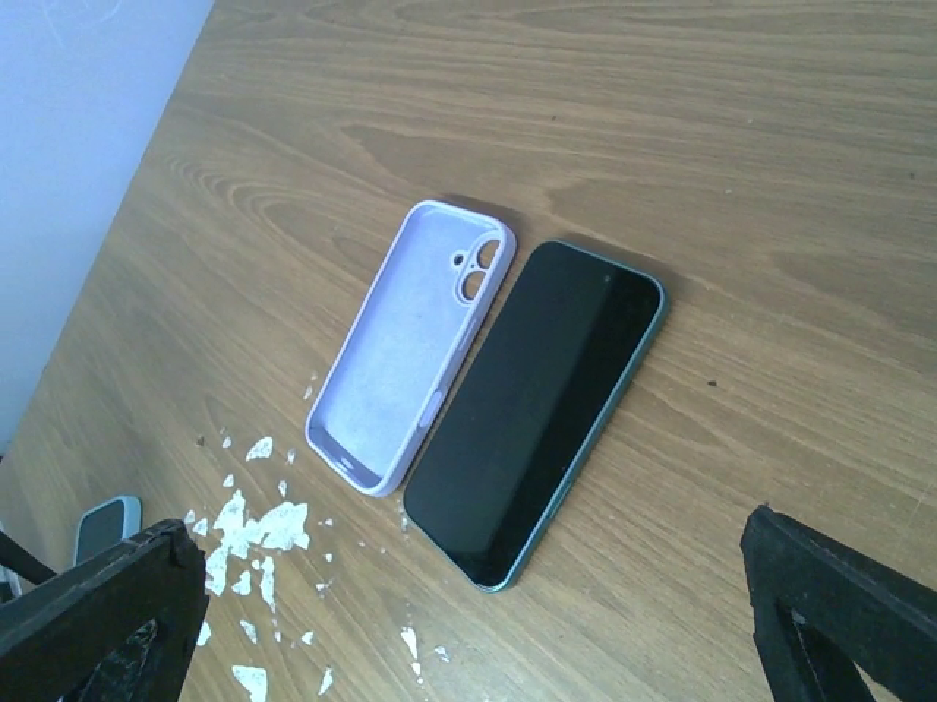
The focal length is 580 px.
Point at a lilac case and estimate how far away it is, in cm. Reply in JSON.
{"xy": [412, 335], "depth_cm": 30.3}
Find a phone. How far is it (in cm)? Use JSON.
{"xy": [571, 335], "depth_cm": 24.1}
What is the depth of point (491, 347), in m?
0.265
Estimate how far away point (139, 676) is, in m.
0.080
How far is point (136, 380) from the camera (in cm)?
48.8
